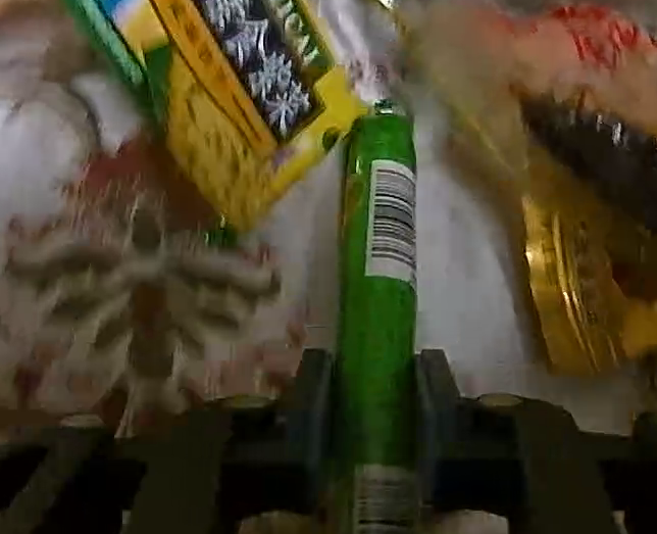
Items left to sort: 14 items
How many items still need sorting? There are 14 items left to sort.
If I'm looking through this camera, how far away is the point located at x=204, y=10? 16.2 cm
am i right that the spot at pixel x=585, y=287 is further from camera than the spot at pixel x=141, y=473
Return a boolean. true
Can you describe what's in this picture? A dark gripper is around a slim green package with a barcode, with colourful packaging nearby on a light patterned surface.
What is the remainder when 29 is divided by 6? The remainder is 5.
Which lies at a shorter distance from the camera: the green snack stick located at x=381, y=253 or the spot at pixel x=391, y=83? the green snack stick located at x=381, y=253
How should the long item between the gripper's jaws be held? Gently, without squeezing hard
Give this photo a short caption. Gripper around a green stick-shaped package
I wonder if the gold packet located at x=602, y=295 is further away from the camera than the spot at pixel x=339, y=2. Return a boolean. false
